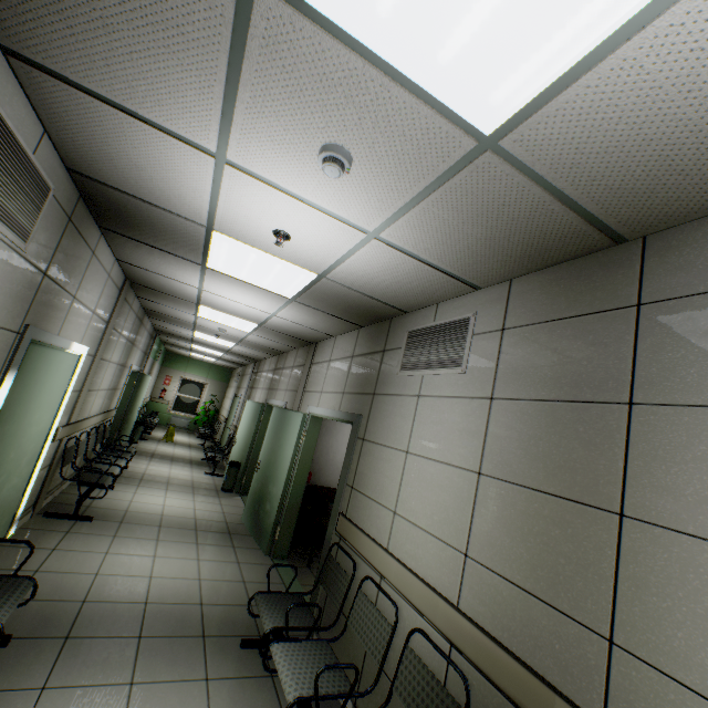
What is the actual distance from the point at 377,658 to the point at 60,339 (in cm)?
383

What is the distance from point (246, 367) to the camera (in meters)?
13.4

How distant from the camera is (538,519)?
5.99 ft

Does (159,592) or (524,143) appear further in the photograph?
(159,592)

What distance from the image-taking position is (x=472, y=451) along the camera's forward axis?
2.35 metres

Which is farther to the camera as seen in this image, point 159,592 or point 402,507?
point 159,592

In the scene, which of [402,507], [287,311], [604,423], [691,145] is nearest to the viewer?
[691,145]

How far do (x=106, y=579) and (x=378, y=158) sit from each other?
14.8ft

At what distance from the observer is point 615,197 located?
158cm

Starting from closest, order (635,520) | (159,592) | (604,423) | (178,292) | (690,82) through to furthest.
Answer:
(690,82) → (635,520) → (604,423) → (159,592) → (178,292)

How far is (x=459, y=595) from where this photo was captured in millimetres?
2102

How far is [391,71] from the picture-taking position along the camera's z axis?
50.8 inches

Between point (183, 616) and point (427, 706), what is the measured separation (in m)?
2.45

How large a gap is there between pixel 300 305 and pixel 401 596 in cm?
310

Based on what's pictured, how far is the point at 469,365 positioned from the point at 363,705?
2.55 metres

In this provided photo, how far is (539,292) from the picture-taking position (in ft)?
7.43

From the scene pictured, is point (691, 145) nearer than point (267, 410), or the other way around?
point (691, 145)

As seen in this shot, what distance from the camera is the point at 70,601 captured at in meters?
3.09

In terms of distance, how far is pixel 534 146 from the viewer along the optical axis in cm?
143

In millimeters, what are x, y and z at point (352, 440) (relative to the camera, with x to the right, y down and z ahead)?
(-18, 944, 3850)

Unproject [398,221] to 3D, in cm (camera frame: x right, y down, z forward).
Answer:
(27, -80, 215)

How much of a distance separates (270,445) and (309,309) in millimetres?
2897

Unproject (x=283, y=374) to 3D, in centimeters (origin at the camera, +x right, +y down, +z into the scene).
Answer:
(-153, 45, 771)
